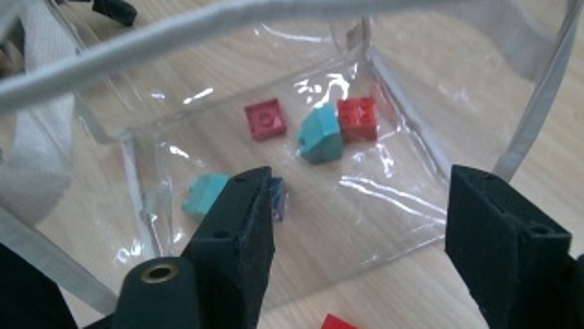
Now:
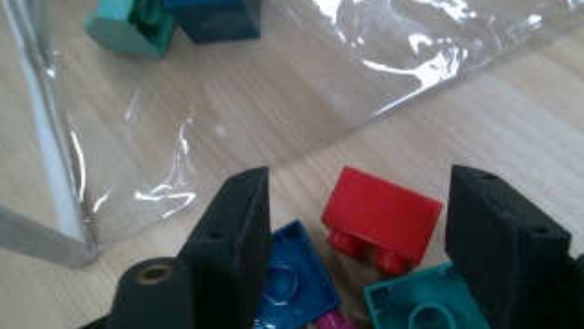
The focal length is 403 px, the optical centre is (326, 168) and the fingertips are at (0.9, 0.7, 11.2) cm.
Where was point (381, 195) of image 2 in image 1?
out of view
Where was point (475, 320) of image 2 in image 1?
out of view
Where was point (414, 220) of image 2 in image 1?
out of view
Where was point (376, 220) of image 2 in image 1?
out of view
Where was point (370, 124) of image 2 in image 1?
[342, 281]
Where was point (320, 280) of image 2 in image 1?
out of view
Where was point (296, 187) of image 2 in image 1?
[299, 316]
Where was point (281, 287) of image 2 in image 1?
out of view
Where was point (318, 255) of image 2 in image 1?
out of view
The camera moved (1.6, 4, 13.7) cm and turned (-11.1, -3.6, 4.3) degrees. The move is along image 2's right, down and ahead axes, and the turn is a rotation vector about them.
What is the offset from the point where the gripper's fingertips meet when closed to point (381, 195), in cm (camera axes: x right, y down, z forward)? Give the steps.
Match in image 1: out of view, so can't triangulate
Depth ≈ 11.9 cm
Right of the camera = (x - centre x) × depth / focal length = (381 - 326) × 11.9 / 403 = 1.6 cm
Down from the camera = (y - centre y) × depth / focal length = (195 - 168) × 11.9 / 403 = 0.8 cm
Offset = (right, down, depth) - fingertips = (1.6, 0.8, 11.9) - (0.9, 0.7, 11.2) = (0.7, 0.1, 0.7) cm
Between the fingers? maybe
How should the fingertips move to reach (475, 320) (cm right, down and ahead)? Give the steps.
Match in image 1: out of view, so can't triangulate
Depth ≈ 12.0 cm
Right of the camera = (x - centre x) × depth / focal length = (475 - 326) × 12.0 / 403 = 4.4 cm
Down from the camera = (y - centre y) × depth / focal length = (320 - 168) × 12.0 / 403 = 4.5 cm
Offset = (right, down, depth) - fingertips = (4.4, 4.5, 12.0) - (0.9, 0.7, 11.2) = (3.5, 3.8, 0.8) cm
Between the fingers? no
